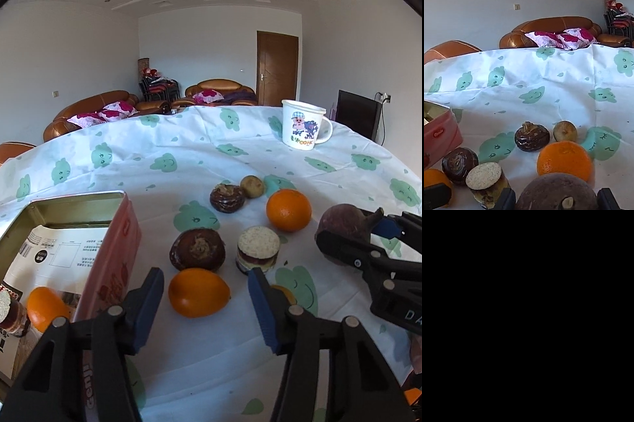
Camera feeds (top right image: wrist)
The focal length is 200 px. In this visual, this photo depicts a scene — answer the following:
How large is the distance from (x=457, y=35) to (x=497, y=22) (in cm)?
62.3

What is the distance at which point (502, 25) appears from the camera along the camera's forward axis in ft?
9.28

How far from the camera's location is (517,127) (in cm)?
27.0

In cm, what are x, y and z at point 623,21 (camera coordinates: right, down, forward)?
(182.3, -178.1, 352.0)

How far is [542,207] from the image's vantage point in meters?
0.09

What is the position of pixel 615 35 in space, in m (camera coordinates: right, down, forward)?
(1.582, -1.389, 3.438)

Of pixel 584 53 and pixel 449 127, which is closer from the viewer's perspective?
pixel 449 127

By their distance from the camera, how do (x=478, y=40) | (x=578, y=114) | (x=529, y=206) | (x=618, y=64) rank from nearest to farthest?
(x=529, y=206), (x=578, y=114), (x=618, y=64), (x=478, y=40)

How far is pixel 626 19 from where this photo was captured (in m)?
3.50

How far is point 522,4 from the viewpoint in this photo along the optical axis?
2922 millimetres

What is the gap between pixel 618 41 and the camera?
3.19m

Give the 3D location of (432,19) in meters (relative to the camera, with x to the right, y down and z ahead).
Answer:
(-1.232, -1.119, 2.189)

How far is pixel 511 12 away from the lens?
2.86m

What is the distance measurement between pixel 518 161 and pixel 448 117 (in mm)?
108

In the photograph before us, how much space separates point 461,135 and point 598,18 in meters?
4.56

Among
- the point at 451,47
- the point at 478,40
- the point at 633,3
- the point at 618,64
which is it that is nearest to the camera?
the point at 618,64

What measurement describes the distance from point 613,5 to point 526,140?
14.851ft

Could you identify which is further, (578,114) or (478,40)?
(478,40)

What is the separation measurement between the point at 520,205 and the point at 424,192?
75 mm

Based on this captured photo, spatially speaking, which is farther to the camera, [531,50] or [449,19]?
[449,19]

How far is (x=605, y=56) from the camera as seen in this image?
1.301ft

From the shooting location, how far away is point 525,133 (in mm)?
219

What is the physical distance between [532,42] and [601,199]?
269.3 cm
